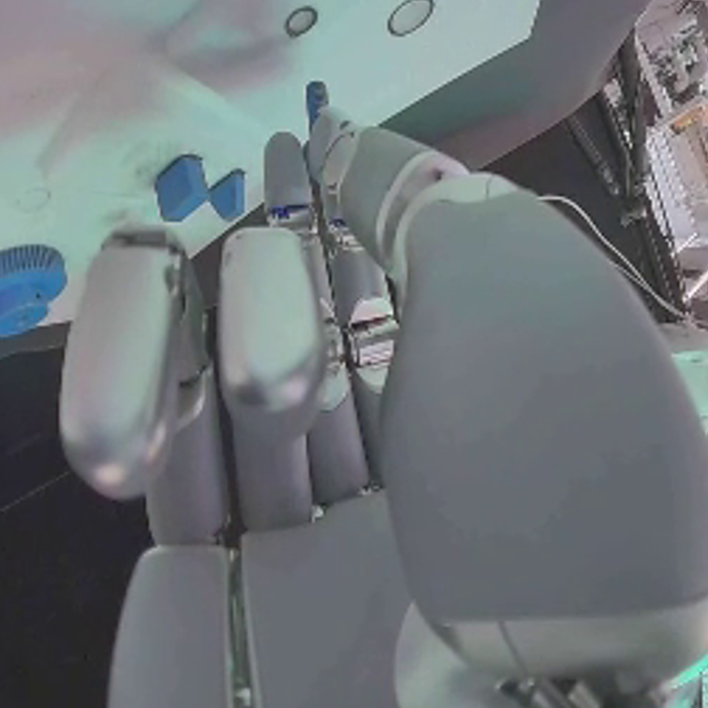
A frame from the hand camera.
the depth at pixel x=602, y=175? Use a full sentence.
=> The z-distance from the camera to pixel x=602, y=175 is 56.1 cm.
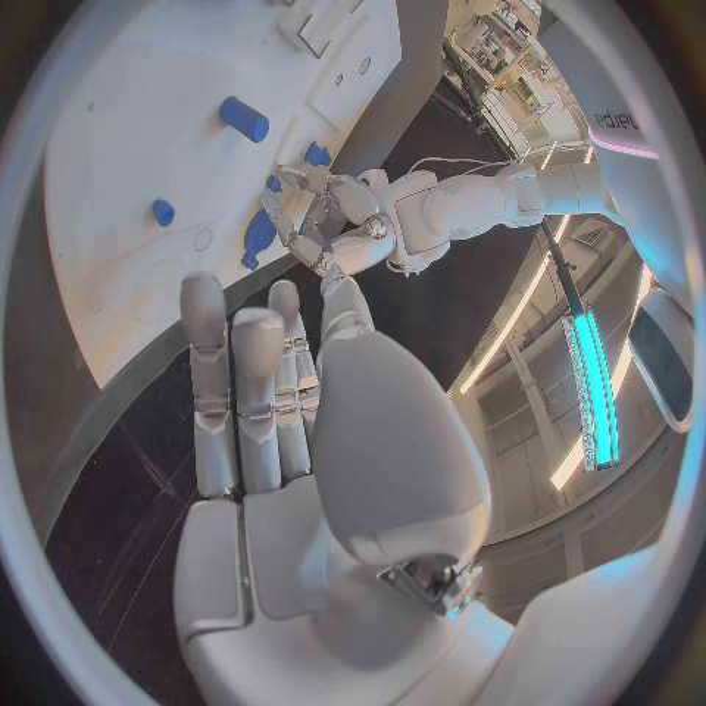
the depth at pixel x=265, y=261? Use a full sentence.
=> The z-distance from the camera to pixel x=265, y=261 is 36.0 cm.
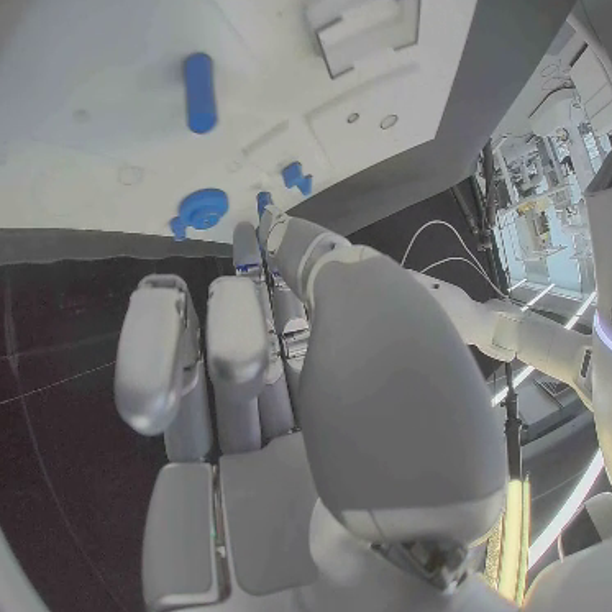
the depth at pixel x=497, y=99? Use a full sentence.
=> The z-distance from the camera to pixel x=497, y=99 is 18.6 cm.
